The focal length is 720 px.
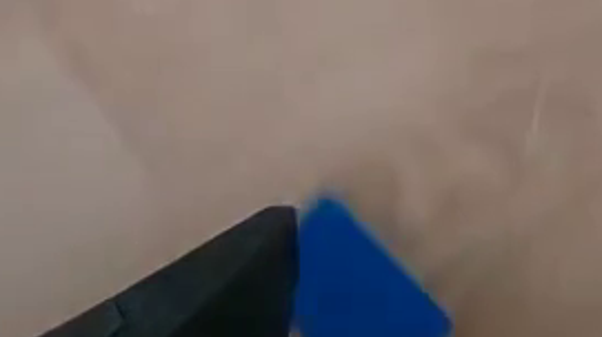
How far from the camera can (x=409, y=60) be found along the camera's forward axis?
15.5 centimetres

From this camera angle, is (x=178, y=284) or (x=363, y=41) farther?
(x=363, y=41)

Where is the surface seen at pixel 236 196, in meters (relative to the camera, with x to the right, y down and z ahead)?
(-0.012, 0.005, 0.153)

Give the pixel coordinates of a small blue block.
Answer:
(360, 309)

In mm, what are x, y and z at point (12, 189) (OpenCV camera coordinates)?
(-55, 4, 153)

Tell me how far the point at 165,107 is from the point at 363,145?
41mm

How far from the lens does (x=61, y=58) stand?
0.154 metres

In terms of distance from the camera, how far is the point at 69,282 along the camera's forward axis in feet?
0.500

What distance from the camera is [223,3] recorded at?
155 mm

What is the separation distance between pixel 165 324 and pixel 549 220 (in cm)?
10.6

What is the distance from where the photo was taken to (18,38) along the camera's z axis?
154mm

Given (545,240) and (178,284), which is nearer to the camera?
(178,284)

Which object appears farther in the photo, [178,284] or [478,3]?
[478,3]

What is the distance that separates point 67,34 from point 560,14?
0.106 metres

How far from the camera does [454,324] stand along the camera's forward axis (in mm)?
153

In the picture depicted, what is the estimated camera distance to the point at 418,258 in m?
0.153

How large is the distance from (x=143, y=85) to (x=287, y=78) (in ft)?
0.095

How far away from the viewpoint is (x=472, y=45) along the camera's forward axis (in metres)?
0.155
